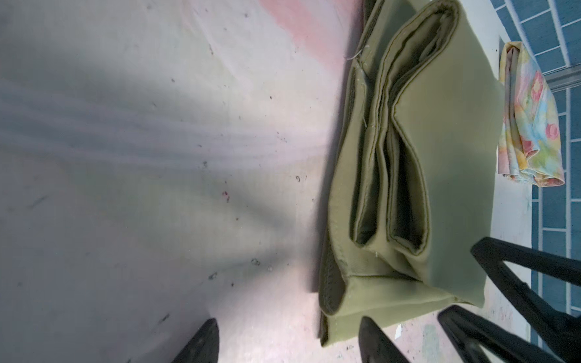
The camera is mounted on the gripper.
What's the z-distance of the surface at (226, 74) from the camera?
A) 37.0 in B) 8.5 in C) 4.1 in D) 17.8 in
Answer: C)
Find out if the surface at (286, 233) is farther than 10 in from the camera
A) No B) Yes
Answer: A)
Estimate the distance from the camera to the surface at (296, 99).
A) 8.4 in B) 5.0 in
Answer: B)
